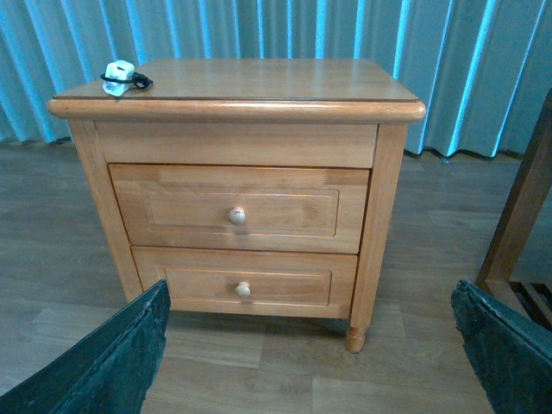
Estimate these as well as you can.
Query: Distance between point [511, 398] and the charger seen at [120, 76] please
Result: Roughly 18.3 inches.
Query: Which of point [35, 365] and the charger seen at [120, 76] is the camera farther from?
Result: Point [35, 365].
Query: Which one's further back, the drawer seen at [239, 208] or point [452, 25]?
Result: Point [452, 25].
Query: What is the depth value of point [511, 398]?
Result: Roughly 3.0 inches.
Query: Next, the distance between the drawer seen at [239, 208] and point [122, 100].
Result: Roughly 8.2 inches.
